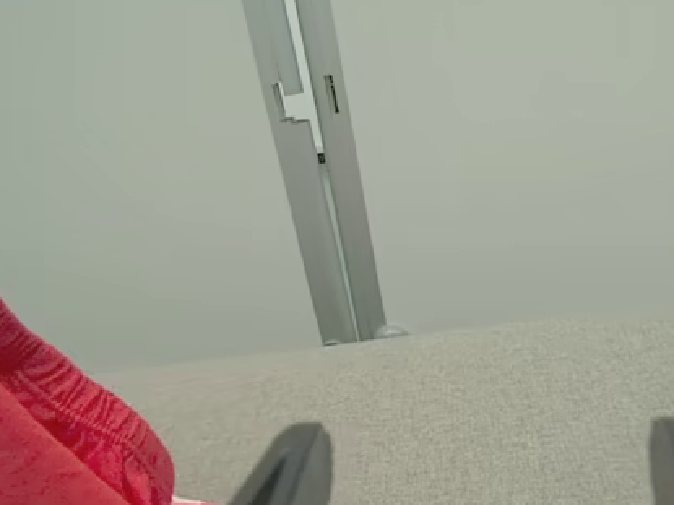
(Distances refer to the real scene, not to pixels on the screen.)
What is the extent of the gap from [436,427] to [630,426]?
97 millimetres

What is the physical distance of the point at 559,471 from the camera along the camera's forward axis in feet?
1.109

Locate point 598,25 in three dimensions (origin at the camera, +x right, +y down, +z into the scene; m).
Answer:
(0.247, -0.212, 0.761)

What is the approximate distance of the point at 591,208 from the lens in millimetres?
812

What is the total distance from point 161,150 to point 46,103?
0.367ft

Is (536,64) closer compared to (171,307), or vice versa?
(536,64)

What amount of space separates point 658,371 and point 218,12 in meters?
0.546

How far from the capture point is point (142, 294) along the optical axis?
2.904 feet

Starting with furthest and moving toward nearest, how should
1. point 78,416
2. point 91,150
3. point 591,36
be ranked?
1. point 91,150
2. point 591,36
3. point 78,416

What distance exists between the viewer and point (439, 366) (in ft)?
1.539

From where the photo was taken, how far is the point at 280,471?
9.8 centimetres

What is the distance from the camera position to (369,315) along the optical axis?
34.56 inches

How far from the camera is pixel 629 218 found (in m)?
0.810

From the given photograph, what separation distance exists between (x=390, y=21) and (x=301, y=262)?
25.1 centimetres

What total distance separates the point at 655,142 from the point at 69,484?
67.9 cm

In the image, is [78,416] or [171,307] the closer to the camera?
[78,416]

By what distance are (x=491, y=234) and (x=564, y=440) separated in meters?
0.488

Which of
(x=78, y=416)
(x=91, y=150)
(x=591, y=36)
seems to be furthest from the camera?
(x=91, y=150)

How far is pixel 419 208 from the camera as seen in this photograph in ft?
2.740

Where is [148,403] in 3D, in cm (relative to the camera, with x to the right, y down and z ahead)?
(-10.9, 9.0, 48.4)

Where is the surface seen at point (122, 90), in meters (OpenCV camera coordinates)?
(-0.196, -0.148, 0.823)

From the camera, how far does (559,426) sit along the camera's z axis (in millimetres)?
376
